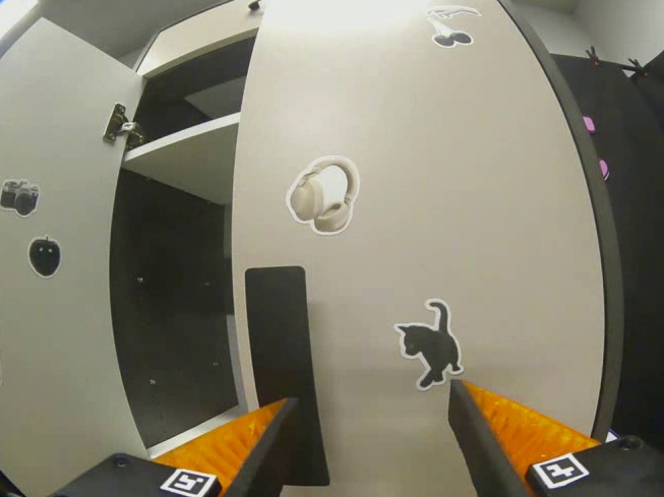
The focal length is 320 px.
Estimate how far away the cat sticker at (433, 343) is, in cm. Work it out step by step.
True span ≈ 3.4 cm
Edges: (400, 352), (455, 338)
Span in the image = √((455 − 400)² + (352 − 338)²) = 57 px
Distance from the camera = focal length × true span ÷ span in the image = 320 × 3.4 ÷ 57 = 19.1 cm
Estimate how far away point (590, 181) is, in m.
0.18
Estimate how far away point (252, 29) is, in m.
0.29
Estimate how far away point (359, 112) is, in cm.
21.0
